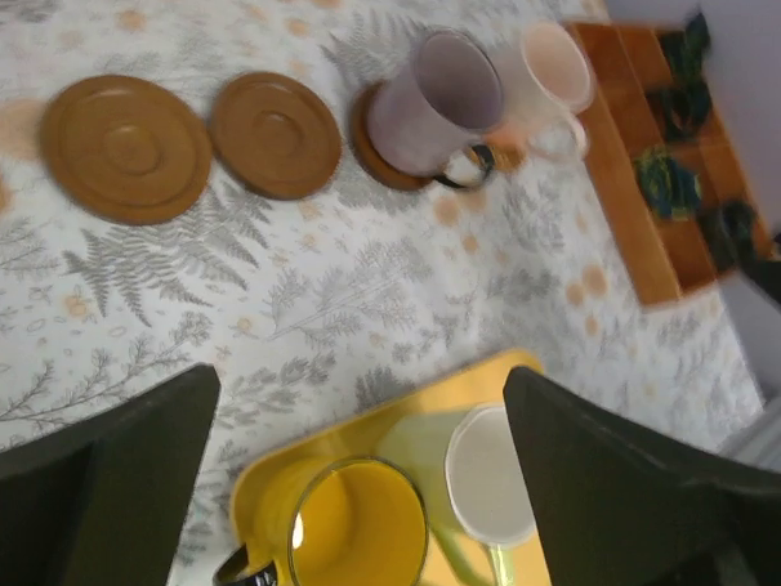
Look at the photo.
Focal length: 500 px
(1) Moving forward 5 cm along where it's aimed, does the hand stay short of the yellow cup at pixel <349, 537>?
Solution: no
(2) My fingers vs the yellow cup at pixel <349, 537>: how far apart, left to right? A rough figure will do.
Solution: For the yellow cup at pixel <349, 537>: 1 cm to the left.
